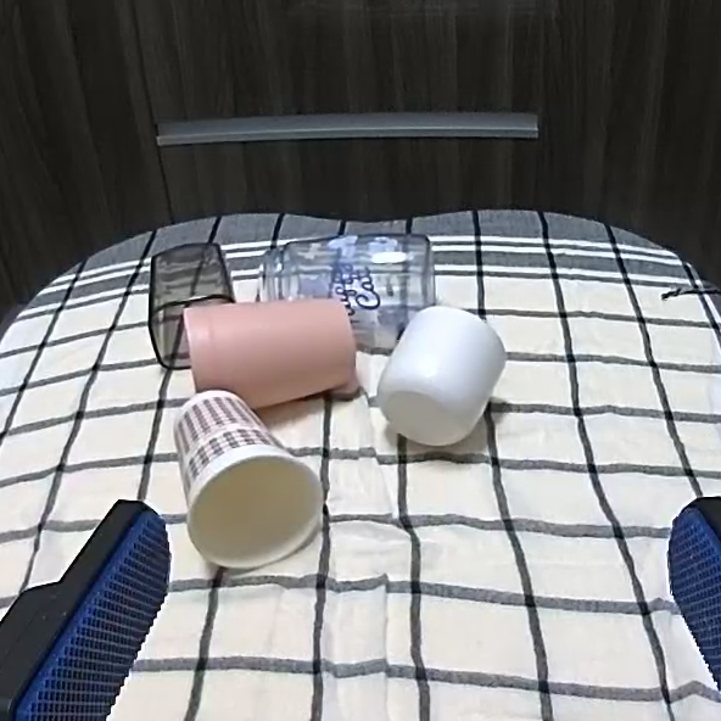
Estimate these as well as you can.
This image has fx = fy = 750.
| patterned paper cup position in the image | column 244, row 478 |
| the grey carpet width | no grey carpet in this image |
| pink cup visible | yes |
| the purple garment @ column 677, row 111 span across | not found |
